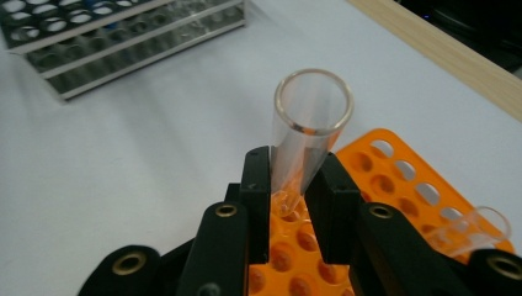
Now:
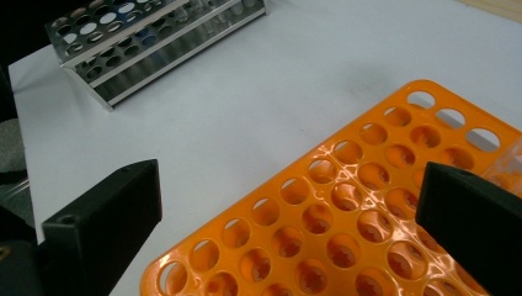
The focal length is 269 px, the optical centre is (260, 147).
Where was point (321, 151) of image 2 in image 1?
hidden
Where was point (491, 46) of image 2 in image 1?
[439, 99]
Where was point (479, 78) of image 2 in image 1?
[427, 127]
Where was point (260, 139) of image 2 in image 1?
[228, 160]
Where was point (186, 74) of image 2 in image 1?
[155, 76]
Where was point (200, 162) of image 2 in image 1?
[163, 176]
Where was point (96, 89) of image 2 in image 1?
[50, 80]
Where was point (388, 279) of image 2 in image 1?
out of view
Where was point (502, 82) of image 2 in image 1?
[444, 134]
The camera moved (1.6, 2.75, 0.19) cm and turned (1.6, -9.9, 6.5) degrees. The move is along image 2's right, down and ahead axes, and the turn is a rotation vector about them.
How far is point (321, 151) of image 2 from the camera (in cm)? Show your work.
Match in image 1: hidden, so can't triangulate
Depth by eye ~ 18.2 cm
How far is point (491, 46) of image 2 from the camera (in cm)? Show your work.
Match in image 1: (439, 99)
Lens distortion: small
Without the rotation = (439, 99) rotated by (-1.6, 9.9, -6.5) degrees = (506, 75)
Shift in y = 75 - 46 = 29 px
Pixels from centre = 75 - 147 = -72 px
Depth = (focal length * move down - pixels from centre * move ahead) / shift = (269 * 2.75 - (-72) * 0.19) / 29 = (739.75 - (-13.68)) / 29 = 753.43 / 29 = 26.0 cm
